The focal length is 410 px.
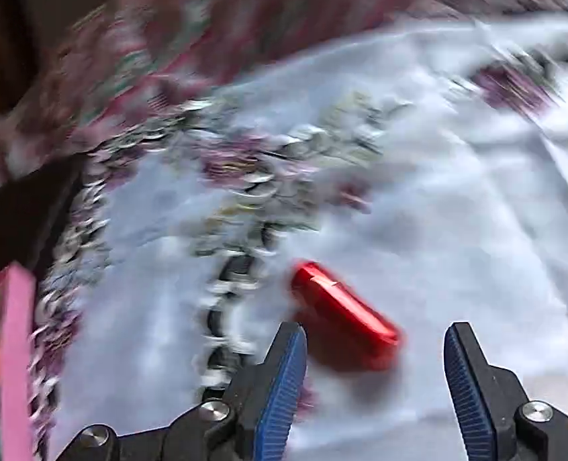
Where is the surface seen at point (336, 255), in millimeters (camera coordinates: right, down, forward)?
(31, 15, 246)

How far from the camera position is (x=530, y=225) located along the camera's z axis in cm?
20.5

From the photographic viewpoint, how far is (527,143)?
237 millimetres

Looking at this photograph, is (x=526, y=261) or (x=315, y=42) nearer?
(x=526, y=261)

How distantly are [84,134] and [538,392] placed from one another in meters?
0.623

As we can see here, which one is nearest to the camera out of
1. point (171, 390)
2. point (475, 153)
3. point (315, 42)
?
point (171, 390)

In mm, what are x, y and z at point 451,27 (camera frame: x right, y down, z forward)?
(153, -198, 339)

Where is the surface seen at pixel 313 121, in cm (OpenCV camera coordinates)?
(2.2, -8.9, 33.1)

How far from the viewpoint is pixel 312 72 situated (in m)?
0.363

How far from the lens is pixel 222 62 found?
57.0 cm

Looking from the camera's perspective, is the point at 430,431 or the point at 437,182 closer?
the point at 430,431

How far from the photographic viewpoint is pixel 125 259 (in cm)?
31.2

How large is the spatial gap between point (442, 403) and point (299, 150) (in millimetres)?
212

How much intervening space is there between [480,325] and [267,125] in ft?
0.801

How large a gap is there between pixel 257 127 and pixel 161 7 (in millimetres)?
488

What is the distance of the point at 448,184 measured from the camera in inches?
9.62

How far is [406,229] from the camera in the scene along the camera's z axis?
238mm

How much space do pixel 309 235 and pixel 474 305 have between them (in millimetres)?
112

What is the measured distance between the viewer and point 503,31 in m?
0.317

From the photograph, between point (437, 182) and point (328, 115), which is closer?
point (437, 182)

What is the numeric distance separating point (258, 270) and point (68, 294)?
7.07 inches

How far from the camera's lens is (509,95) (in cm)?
26.6

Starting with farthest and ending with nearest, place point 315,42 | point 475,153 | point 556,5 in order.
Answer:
point 315,42 > point 556,5 > point 475,153
